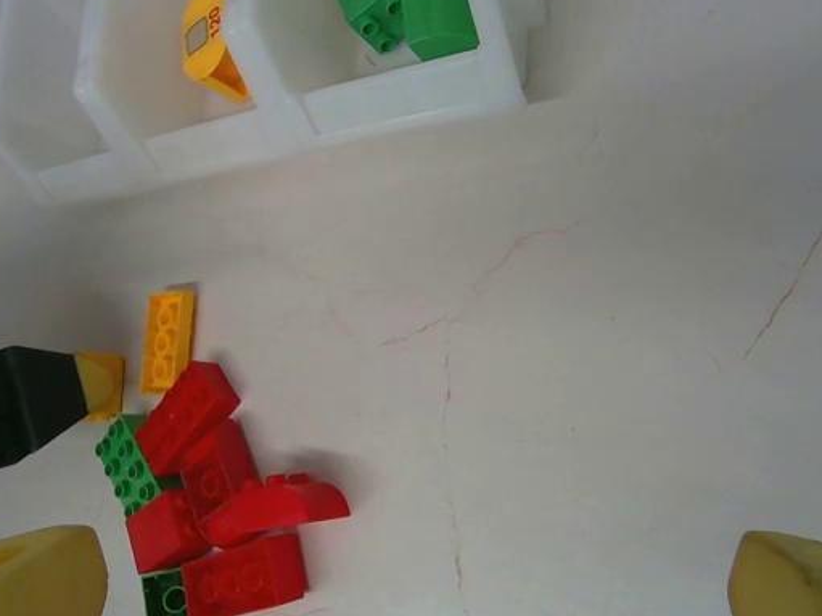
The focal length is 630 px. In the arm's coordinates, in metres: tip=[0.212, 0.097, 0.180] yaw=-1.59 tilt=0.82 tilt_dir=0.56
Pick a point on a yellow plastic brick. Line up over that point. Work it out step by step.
Yellow plastic brick: at (203, 32)
Going straight down, the gripper lands at: (647, 498)
Offset right in the picture ≈ -0.225 m
Offset up in the picture ≈ 0.260 m
Picture right, in the arm's axes = (cos(yaw), sin(yaw)) = (cos(-1.59), sin(-1.59)) = (-0.019, -1.000)
Picture up, in the arm's axes = (-sin(yaw), cos(yaw)) = (1.000, -0.019)
Move = offset right × picture right + offset up × picture up = -0.225 × (-0.019, -1.000) + 0.260 × (1.000, -0.019) = (0.264, 0.220) m
Target = tip + move = (0.212, 0.097) + (0.264, 0.220) = (0.476, 0.317) m
Length of the move = √(0.264² + 0.220²) = 0.344 m
Lined up before the move (within 0.02 m)? 0.344 ≥ 0.02, so no
